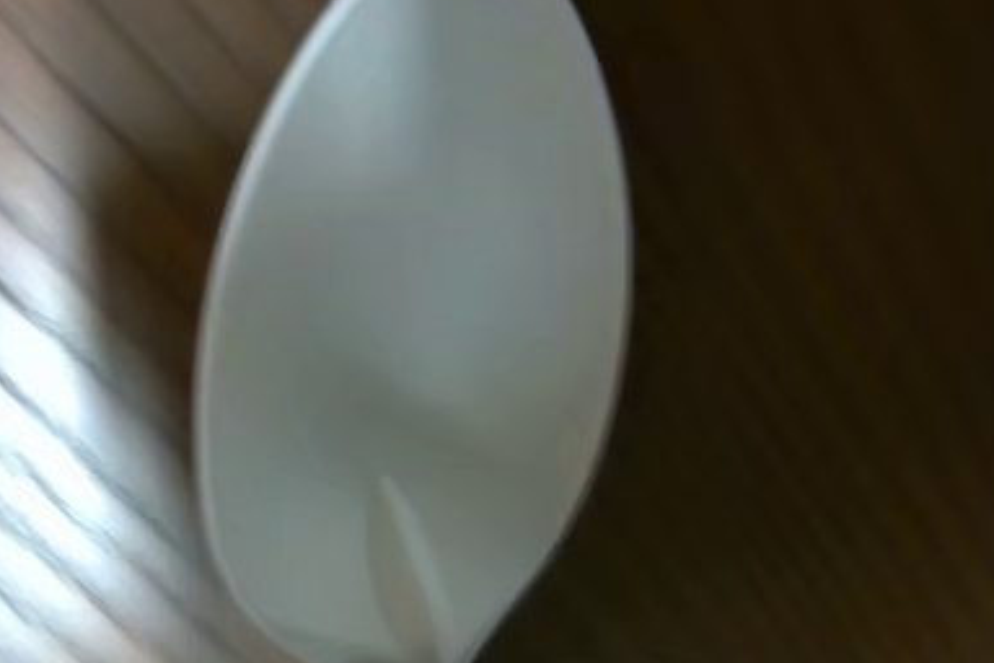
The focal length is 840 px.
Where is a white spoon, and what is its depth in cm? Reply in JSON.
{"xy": [418, 317], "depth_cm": 7.3}
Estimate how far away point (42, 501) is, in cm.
8.4
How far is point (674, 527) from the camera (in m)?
0.091
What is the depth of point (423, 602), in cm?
8.7
